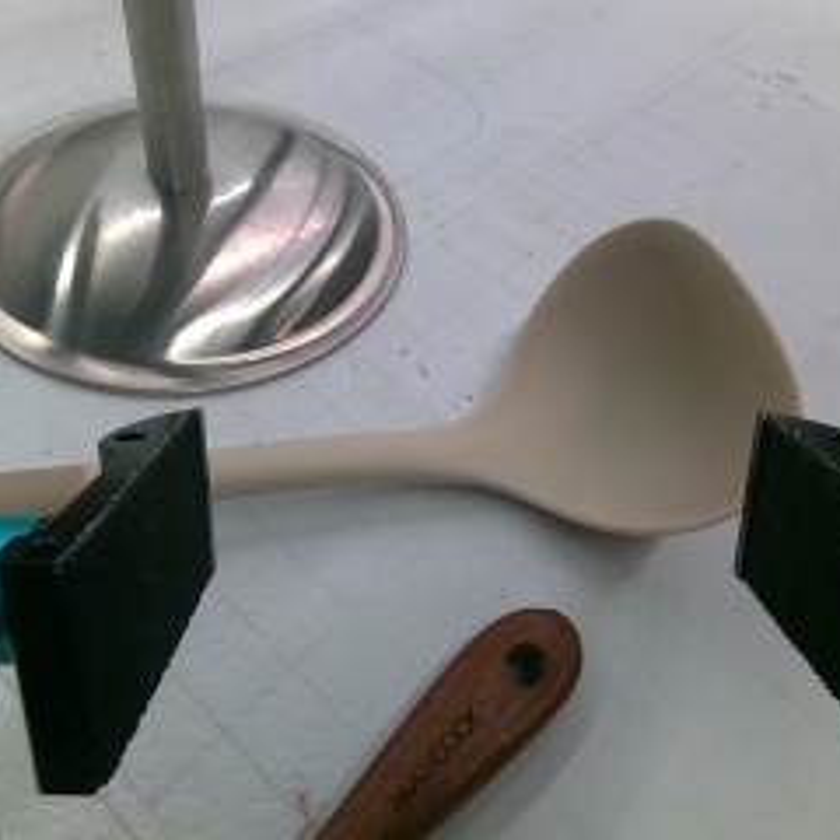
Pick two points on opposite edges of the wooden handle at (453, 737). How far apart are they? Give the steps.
Actual span ≈ 2.0 cm
Opposite edges: (418, 706), (494, 773)
Span in pixels = sqrt((494 - 418)^2 + (773 - 706)^2) = 101 px
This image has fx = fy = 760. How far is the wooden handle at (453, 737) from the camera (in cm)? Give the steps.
Depth = focal length * actual span / span in pixels = 760 * 2.0 / 101 = 15.0 cm
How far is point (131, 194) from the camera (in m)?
0.25
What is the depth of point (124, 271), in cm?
23.5
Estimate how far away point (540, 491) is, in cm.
20.2
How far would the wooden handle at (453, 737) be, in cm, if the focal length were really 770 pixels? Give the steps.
Depth = focal length * actual span / span in pixels = 770 * 2.0 / 101 = 15.2 cm
